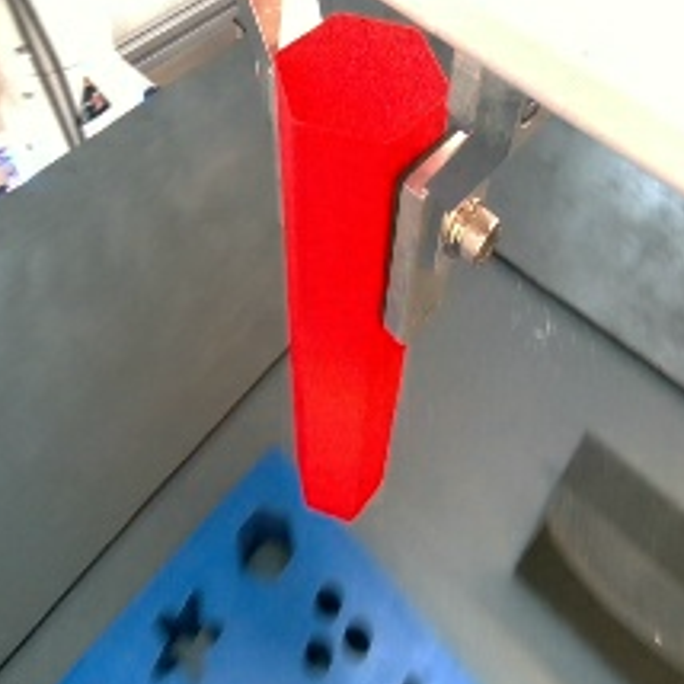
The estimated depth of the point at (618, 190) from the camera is 507 mm.
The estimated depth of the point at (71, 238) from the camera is 376 mm.
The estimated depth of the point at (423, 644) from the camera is 324 mm.
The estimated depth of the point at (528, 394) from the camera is 483 mm.
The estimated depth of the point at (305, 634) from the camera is 325 mm.
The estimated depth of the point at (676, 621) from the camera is 379 mm.
